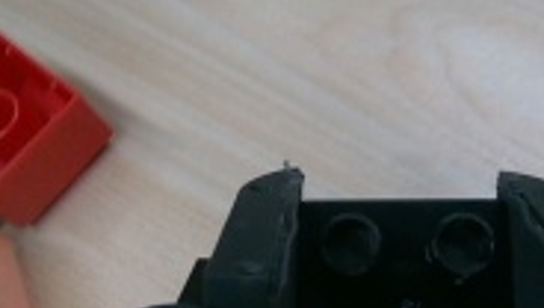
<question>the depth at the spot at (99, 134)? Use cm.</question>
<answer>15.9</answer>
<question>Please give distance of the spot at (524, 247) from the spot at (397, 34). Use cm.</question>
<answer>9.4</answer>
<question>What is the depth value of the spot at (533, 78)? Use cm.</question>
<answer>15.5</answer>
<question>Along the camera's optical axis, how much farther is the spot at (110, 140) than the spot at (524, 247)? Use cm.</question>
<answer>8.5</answer>
<question>Can you tell how far the spot at (515, 28) is from the camera? Use cm.</question>
<answer>16.1</answer>
<question>Estimate how far from the lens the spot at (397, 34) is. Use cm.</question>
<answer>16.7</answer>
<question>What's the camera depth reading for the spot at (113, 217)? Use cm.</question>
<answer>16.0</answer>
